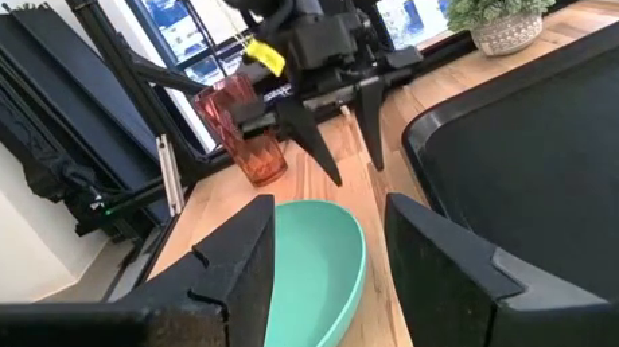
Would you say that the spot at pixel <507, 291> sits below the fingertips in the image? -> Yep.
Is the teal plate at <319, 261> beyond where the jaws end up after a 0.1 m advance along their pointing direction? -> Yep
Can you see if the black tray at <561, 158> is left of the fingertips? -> Nope
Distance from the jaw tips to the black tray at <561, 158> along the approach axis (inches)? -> 9.9 in in the pointing direction.
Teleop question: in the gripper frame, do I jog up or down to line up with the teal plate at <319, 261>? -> The gripper should go down.
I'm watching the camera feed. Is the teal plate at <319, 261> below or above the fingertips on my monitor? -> In the picture, the teal plate at <319, 261> is below the fingertips.
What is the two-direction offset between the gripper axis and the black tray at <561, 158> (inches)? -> It's 8.8 in to the right and 3.7 in down in the gripper's frame.
